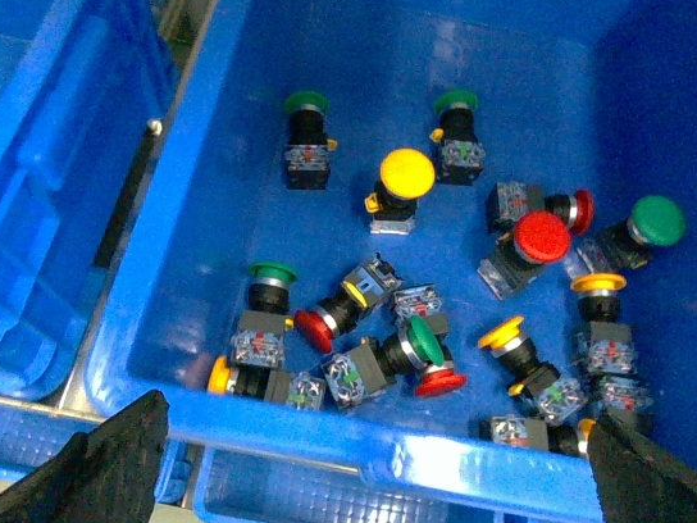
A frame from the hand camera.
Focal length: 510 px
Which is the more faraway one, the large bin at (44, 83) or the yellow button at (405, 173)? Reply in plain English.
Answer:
Between the large bin at (44, 83) and the yellow button at (405, 173), the one lying at greater depth is the yellow button.
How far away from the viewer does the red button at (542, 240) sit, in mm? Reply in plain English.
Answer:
The red button at (542, 240) lies at roughly 343 mm from the camera.
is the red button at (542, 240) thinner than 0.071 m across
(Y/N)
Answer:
Y
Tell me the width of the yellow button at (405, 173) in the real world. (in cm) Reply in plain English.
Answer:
The width across the yellow button at (405, 173) works out to 3.7 cm.
